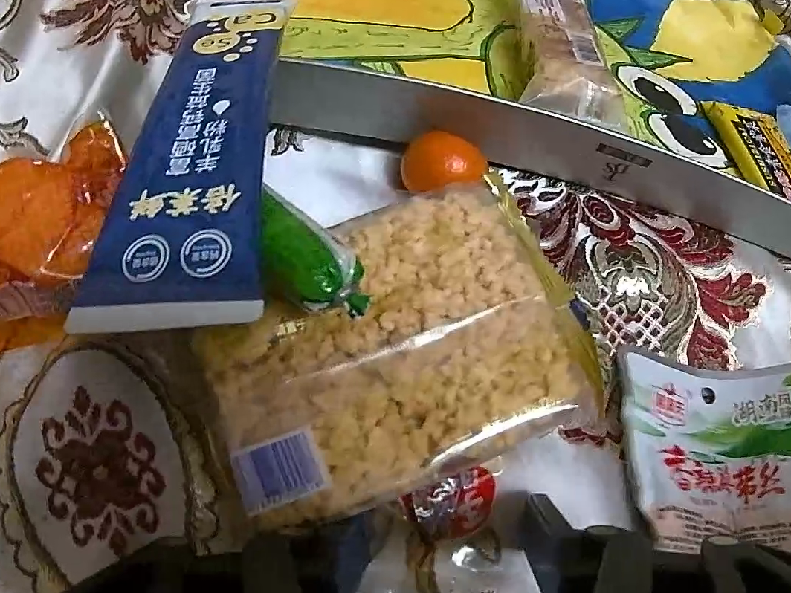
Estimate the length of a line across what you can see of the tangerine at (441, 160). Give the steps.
Real size ≈ 3.2 cm
Endpoints: (400, 164), (485, 156)
Size in pixels = √((485 − 400)² + (164 − 156)²) = 85 px
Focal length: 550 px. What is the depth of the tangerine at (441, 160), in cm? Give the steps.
Distance from the camera = focal length × real size ÷ size in pixels = 550 × 3.2 ÷ 85 = 20.7 cm
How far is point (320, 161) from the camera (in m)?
0.199
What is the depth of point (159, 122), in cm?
13.1
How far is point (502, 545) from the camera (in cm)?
15.7
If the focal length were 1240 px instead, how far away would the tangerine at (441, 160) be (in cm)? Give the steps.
Distance from the camera = focal length × real size ÷ size in pixels = 1240 × 3.2 ÷ 85 = 46.7 cm
